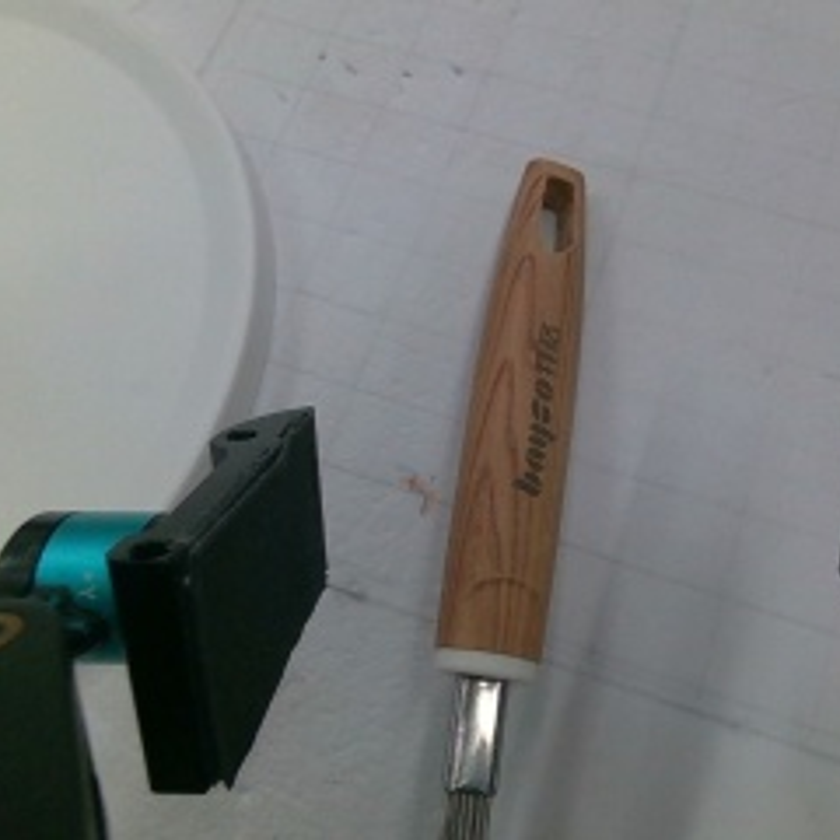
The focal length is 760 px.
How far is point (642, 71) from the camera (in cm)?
21.2
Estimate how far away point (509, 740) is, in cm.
15.7
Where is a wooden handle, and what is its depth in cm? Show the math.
Pixel: (519, 425)
Edges: (470, 412), (571, 426)
Apparent size = √((571 − 470)² + (426 − 412)²) = 102 px
Actual size ≈ 2.1 cm
Depth = focal length × actual size / apparent size = 760 × 2.1 / 102 = 15.6 cm
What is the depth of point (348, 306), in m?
0.190
